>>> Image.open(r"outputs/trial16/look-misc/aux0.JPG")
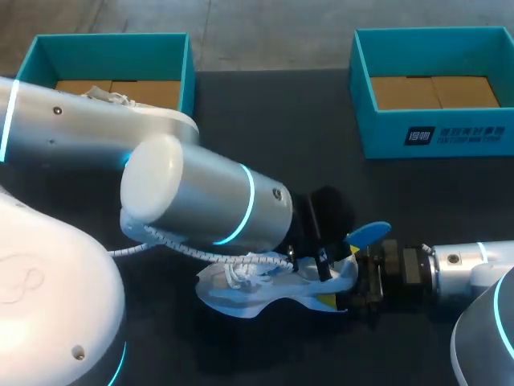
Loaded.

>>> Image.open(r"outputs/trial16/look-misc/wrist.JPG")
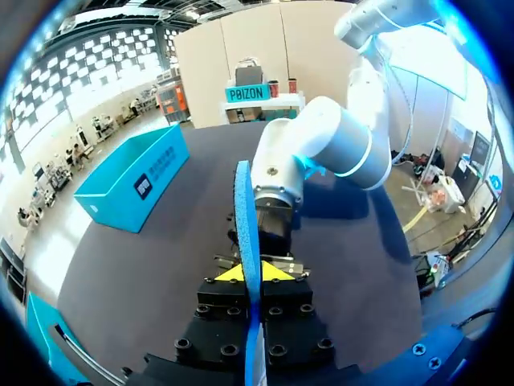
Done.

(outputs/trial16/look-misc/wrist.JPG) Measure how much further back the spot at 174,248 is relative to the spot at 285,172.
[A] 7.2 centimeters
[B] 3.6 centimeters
A
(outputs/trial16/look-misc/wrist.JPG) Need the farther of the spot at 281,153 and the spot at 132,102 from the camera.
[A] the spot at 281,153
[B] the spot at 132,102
B
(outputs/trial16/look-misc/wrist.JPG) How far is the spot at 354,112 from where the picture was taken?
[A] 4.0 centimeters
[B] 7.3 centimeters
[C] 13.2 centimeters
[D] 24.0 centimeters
D
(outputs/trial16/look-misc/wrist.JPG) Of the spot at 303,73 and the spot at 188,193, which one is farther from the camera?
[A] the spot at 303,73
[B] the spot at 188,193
A
